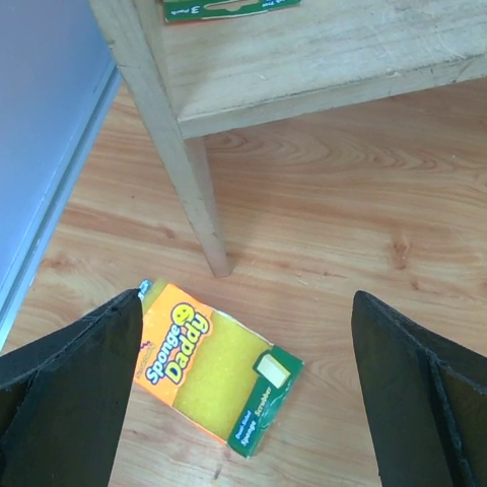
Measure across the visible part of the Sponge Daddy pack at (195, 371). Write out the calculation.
True size ≈ 7.1 cm
Endpoints: (173, 407), (230, 317)
Size in the image = √((230 - 173)² + (407 - 317)²) = 107 px
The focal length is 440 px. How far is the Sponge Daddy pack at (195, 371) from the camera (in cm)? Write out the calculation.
Depth = focal length × true size / size in the image = 440 × 7.1 / 107 = 29.2 cm
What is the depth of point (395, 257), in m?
0.387
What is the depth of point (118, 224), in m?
0.420
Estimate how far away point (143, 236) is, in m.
0.413
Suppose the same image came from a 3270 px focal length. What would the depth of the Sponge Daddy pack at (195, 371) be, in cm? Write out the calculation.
Depth = focal length × true size / size in the image = 3270 × 7.1 / 107 = 217.0 cm
